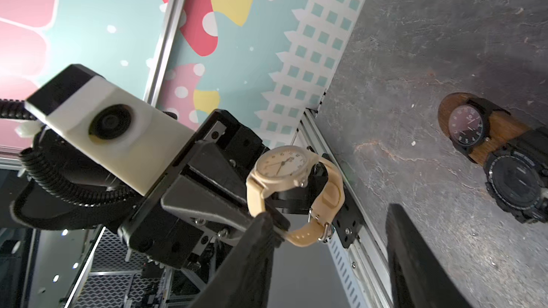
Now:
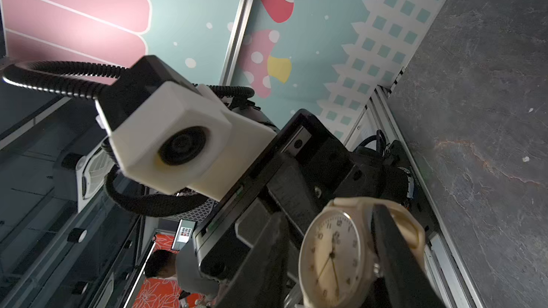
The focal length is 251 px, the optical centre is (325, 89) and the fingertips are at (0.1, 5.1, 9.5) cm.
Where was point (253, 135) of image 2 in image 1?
[174, 129]
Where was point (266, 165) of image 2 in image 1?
[187, 154]
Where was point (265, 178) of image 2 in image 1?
[186, 160]
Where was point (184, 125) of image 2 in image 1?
[112, 102]
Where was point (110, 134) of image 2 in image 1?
[45, 119]
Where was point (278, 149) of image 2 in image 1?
[197, 141]
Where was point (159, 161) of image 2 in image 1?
[91, 133]
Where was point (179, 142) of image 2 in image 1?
[108, 120]
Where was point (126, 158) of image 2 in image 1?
[64, 126]
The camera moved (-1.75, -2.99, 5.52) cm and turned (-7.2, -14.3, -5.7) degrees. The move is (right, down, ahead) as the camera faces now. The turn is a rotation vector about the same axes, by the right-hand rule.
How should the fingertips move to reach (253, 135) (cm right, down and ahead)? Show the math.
Same point in image 1: (174, 129)
Lens distortion: small
Corrected for the turn = (174, 129) rotated by (7.2, 14.3, 5.7) degrees = (249, 84)
Parallax in y = 84 − 135 = -51 px
Pixels from centre = 84 − 89 = -5 px
Depth = (focal length × move down − pixels from centre × move ahead) / parallax = (251 × (-2.99) − (-5) × 5.52) / (-51) = (-750.49 − (-27.6)) / (-51) = -722.89 / (-51) = 14.2 cm
Right of the camera ≈ -4.1 cm
Down from the camera ≈ 2.4 cm
From the fingertips = (right, down, depth) − fingertips = (-4.1, 2.4, 14.2) − (0.1, 5.1, 9.5) = (-4.2, -2.7, 4.7) cm
Would closing now pinch that exact spot? no
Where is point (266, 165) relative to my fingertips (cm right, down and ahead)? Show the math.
Same point in image 1: (187, 154)
Lens distortion: small
Corrected for the turn = (187, 154) rotated by (7.2, 14.3, 5.7) degrees = (258, 107)
Parallax in y = 107 − 165 = -58 px
Pixels from centre = 107 − 89 = 18 px
Depth = (focal length × move down − pixels from centre × move ahead) / parallax = (251 × (-2.99) − 18 × 5.52) / (-58) = (-750.49 − 99.36) / (-58) = -849.85 / (-58) = 14.7 cm
Right of the camera ≈ -3.4 cm
Down from the camera ≈ 4.2 cm
From the fingertips = (right, down, depth) − fingertips = (-3.4, 4.2, 14.7) − (0.1, 5.1, 9.5) = (-3.5, -0.9, 5.2) cm
Would closing now pinch that exact spot? no
